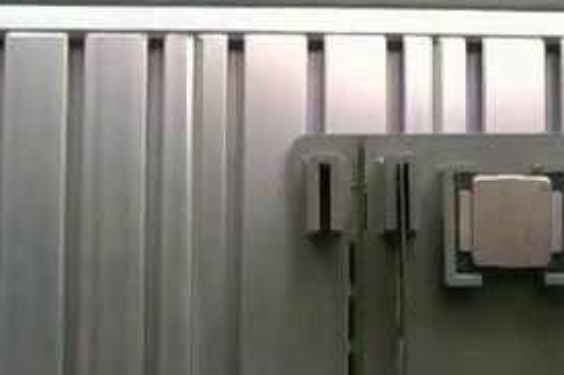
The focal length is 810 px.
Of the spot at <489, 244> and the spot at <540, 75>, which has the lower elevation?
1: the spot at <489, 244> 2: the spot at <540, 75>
2: the spot at <540, 75>
